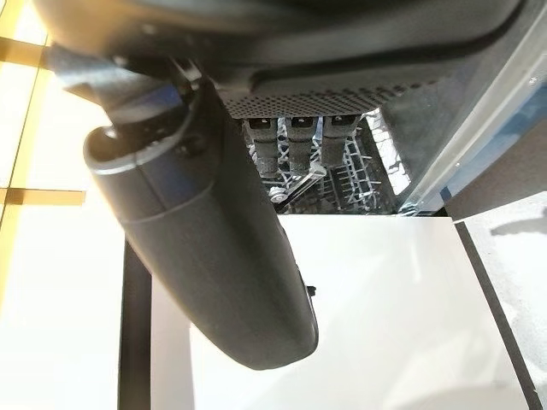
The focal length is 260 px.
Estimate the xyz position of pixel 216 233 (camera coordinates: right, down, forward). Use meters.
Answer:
(-0.013, 0.005, 0.061)

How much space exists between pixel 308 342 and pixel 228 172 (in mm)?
78

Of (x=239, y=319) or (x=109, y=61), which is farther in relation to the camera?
(x=239, y=319)

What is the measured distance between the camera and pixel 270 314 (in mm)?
80

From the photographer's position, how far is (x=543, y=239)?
0.577 meters

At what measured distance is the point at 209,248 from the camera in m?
0.062

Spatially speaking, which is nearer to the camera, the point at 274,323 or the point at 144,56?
the point at 144,56

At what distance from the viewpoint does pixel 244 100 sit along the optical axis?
77 mm

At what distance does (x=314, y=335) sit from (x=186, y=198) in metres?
0.083

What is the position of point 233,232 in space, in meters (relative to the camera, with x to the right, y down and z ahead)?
(-0.010, 0.005, 0.064)

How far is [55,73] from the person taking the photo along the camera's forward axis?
1.90 inches

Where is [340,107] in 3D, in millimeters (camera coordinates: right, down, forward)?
(22, -35, 84)

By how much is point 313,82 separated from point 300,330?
0.082 m

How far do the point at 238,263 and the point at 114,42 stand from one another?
52mm

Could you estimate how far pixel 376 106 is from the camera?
0.273 ft

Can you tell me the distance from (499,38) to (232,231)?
2.80 inches

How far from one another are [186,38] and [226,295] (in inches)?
2.34

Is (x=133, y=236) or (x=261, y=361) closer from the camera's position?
(x=133, y=236)

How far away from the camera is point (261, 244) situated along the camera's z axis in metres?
0.072

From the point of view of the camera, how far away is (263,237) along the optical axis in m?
0.073

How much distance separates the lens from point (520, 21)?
218 millimetres
